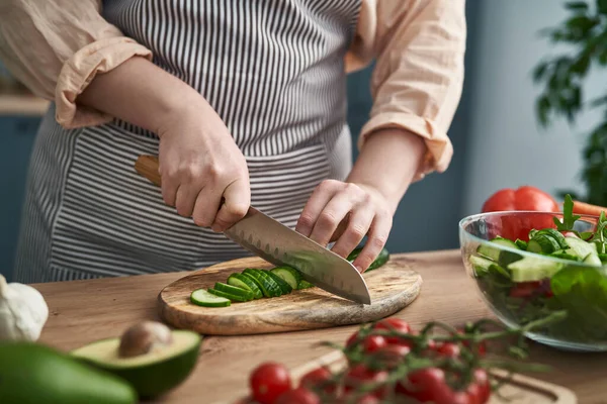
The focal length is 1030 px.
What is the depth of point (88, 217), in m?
1.23
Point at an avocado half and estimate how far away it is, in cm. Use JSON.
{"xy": [147, 364], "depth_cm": 78.6}
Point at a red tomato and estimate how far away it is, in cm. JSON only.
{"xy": [521, 200], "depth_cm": 126.6}
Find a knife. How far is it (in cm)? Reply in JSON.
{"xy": [284, 246], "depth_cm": 106.7}
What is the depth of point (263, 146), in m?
1.25
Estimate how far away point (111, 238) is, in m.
1.23
